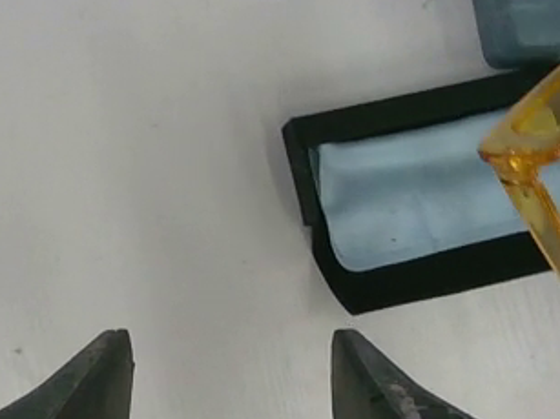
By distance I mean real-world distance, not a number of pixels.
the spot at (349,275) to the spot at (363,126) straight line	2.9 in.
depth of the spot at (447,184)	14.7 in.
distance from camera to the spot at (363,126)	13.9 in.
